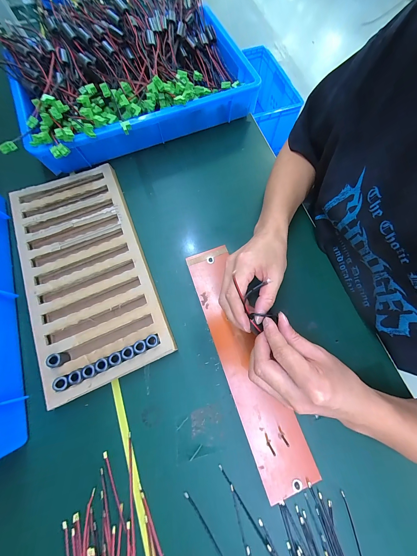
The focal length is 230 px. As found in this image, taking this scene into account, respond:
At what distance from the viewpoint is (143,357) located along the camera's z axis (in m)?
0.343

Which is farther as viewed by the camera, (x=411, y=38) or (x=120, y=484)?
(x=120, y=484)

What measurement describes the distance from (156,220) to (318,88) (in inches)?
13.15

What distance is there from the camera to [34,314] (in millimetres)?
364

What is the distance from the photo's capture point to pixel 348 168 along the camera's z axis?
27.0 cm

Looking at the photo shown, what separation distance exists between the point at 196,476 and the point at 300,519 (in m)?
0.137

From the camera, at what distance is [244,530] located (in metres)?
0.304

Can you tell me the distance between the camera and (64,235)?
0.410 meters

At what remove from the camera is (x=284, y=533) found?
0.985 feet

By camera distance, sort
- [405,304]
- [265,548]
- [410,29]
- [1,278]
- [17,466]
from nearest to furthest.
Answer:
[410,29] → [405,304] → [265,548] → [17,466] → [1,278]

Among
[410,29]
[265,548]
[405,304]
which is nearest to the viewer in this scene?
[410,29]

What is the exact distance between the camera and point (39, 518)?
32.5 centimetres

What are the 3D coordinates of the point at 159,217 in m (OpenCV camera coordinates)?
(-0.085, -0.113, 0.420)

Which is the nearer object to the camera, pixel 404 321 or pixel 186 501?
pixel 404 321

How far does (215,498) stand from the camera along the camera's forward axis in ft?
1.035

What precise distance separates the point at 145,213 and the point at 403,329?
42.3cm

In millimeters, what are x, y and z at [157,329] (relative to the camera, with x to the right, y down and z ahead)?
(-71, 72, 352)

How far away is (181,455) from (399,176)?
42.3cm

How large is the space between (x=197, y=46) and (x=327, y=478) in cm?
76.2

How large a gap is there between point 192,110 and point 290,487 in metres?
0.583

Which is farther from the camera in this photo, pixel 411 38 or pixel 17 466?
pixel 17 466

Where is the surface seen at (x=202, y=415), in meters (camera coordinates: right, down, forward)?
(-0.005, 0.188, 0.342)

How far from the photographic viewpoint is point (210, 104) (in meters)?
0.395
